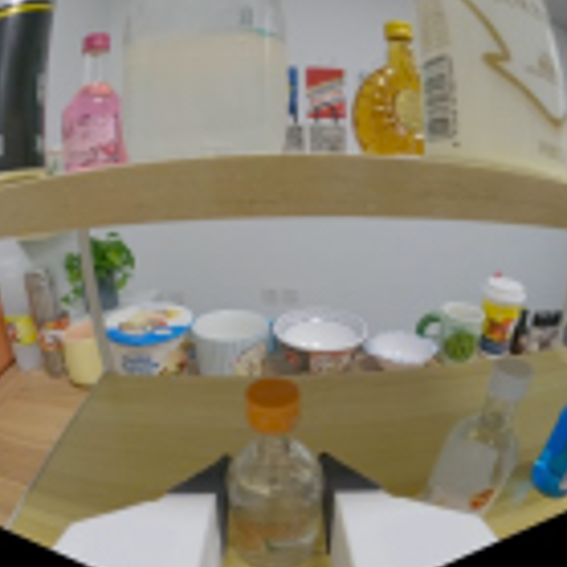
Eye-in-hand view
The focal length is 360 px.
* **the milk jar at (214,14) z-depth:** 6.5 cm
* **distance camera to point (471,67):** 7.2 cm
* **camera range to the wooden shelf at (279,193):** 5.9 cm
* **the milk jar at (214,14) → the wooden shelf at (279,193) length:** 5.1 cm
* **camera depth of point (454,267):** 203.1 cm
